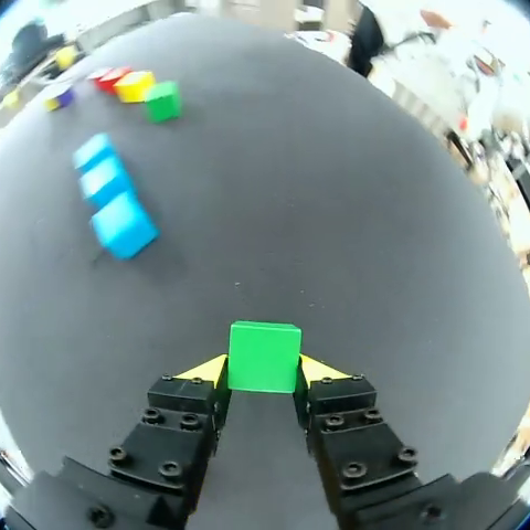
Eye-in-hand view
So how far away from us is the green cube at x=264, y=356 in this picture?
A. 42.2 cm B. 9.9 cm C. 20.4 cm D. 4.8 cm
B. 9.9 cm

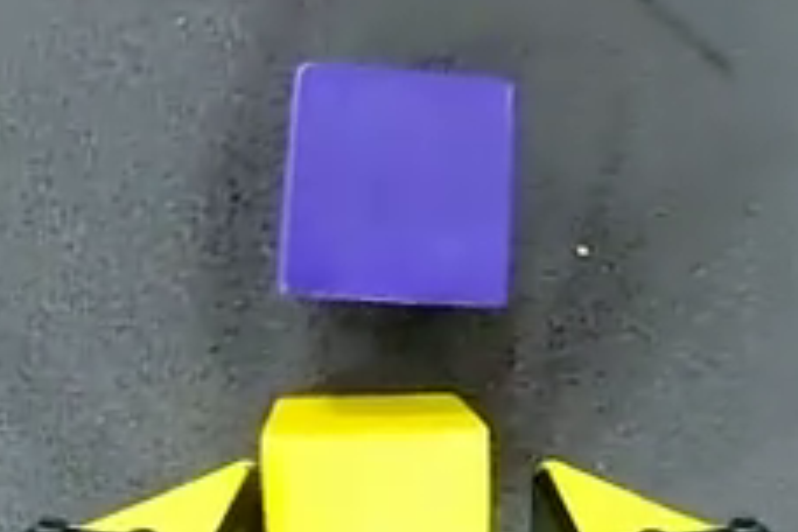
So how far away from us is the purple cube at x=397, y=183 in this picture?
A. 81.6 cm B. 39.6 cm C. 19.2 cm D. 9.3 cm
D. 9.3 cm

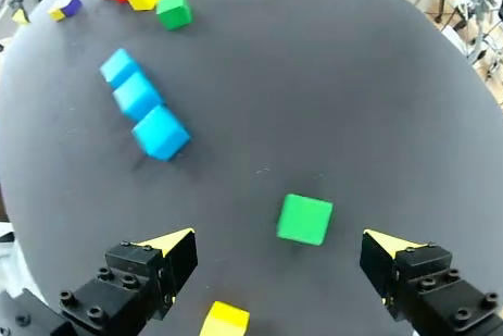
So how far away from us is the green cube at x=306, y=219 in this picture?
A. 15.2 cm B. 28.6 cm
A. 15.2 cm

